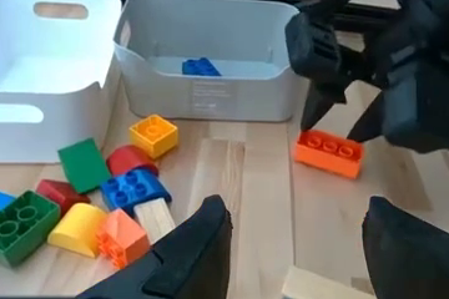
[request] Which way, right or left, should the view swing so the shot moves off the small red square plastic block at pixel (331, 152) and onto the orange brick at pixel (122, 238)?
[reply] left
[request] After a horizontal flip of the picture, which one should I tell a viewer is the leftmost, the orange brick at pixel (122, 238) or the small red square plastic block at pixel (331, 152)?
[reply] the small red square plastic block
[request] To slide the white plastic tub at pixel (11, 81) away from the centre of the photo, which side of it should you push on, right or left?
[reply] right
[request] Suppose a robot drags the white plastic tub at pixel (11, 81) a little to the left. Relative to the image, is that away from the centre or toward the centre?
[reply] away from the centre
